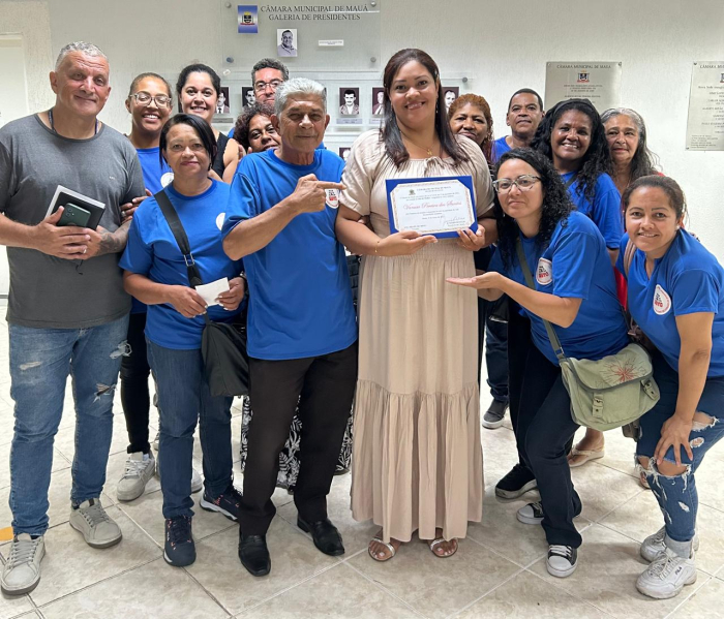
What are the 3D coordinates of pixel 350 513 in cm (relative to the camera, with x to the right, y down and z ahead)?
(-5, 87, 267)

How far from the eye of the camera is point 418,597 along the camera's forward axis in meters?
2.13

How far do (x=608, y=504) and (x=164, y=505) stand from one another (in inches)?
73.3

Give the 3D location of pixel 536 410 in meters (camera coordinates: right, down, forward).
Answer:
(0.68, 0.39, 2.42)

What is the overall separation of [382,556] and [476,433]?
1.89ft

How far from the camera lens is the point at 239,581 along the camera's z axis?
2.22m

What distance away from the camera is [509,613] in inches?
81.2

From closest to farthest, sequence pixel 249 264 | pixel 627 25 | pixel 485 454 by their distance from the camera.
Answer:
1. pixel 249 264
2. pixel 485 454
3. pixel 627 25

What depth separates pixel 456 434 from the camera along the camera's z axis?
7.38 ft

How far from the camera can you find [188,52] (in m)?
5.14

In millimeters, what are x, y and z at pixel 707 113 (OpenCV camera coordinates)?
(2916, -1656, 5270)

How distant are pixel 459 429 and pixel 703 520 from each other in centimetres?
122

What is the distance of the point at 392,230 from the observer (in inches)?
79.3

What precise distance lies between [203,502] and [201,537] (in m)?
0.22

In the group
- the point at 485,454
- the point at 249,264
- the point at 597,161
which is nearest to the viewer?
the point at 249,264

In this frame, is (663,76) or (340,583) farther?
(663,76)

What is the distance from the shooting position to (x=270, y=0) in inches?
201

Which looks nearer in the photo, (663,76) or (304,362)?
(304,362)

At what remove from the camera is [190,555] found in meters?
2.31

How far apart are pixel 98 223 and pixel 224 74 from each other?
3474 millimetres

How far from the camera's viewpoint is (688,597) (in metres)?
2.13

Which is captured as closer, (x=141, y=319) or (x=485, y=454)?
(x=141, y=319)

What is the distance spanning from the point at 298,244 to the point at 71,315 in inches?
31.7
